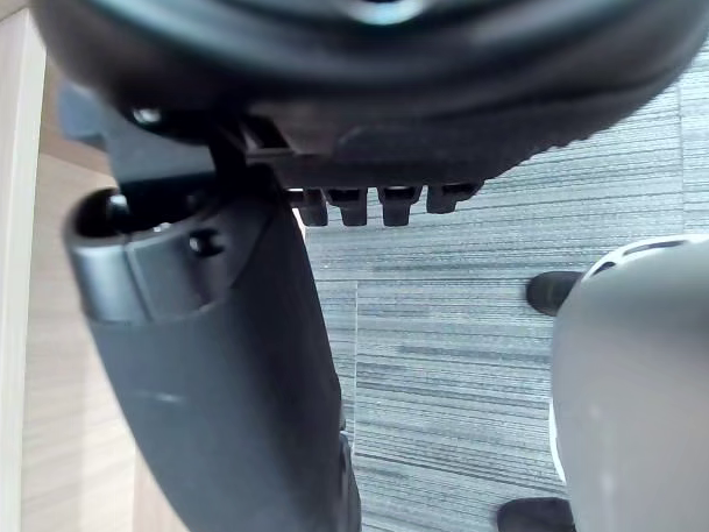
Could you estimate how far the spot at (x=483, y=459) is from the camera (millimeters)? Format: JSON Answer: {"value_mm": 553}
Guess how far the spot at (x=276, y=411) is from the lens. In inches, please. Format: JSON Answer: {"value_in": 2.4}
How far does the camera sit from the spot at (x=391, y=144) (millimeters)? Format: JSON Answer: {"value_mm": 55}
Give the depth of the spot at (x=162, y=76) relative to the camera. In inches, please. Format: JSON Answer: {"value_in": 1.7}
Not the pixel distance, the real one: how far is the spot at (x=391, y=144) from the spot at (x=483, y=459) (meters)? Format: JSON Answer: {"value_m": 0.629}
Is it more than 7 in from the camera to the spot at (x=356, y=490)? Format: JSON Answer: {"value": false}
